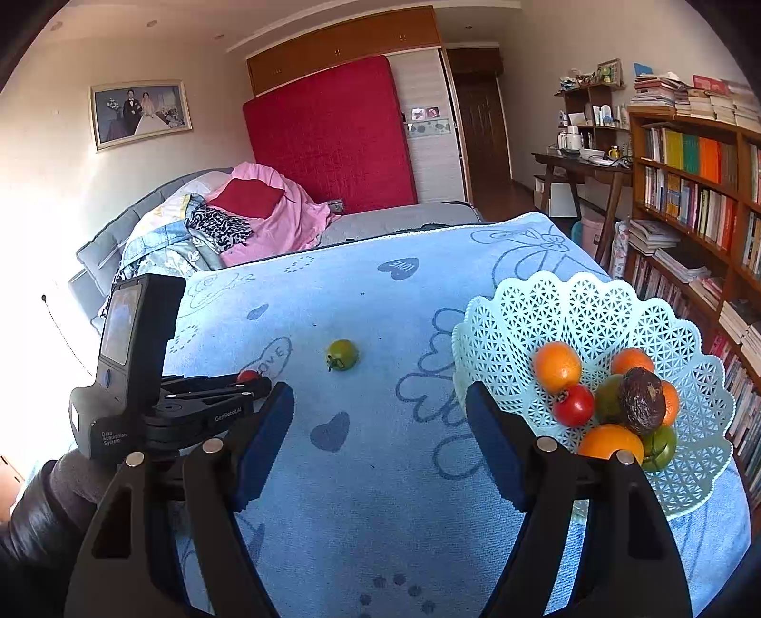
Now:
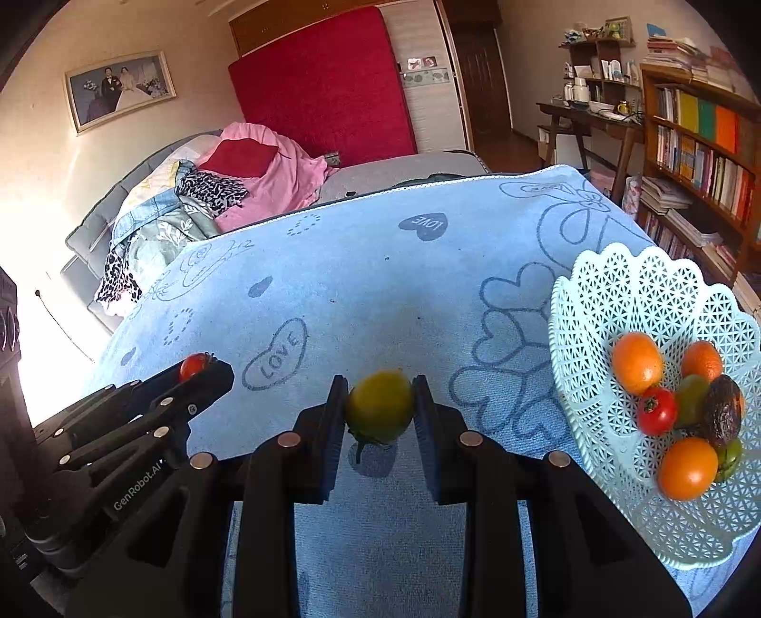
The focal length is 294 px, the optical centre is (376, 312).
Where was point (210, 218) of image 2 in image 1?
[216, 253]
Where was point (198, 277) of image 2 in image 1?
[204, 301]
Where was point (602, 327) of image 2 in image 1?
[529, 341]
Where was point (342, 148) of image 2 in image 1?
[346, 195]
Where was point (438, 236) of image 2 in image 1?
[408, 276]
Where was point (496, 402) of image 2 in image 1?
[432, 399]
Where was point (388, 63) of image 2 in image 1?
[393, 113]
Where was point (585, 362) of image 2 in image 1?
[507, 366]
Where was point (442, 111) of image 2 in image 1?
[443, 163]
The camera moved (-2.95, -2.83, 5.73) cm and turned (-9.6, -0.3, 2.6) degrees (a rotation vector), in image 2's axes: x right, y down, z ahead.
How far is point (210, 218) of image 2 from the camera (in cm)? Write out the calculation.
Match in image 1: (216, 253)
Lens distortion: too large to triangulate
Depth ≈ 100.2 cm
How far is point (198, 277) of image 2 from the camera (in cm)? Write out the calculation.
Match in image 1: (204, 301)
Lens distortion: too large to triangulate
Depth ≈ 40.4 cm
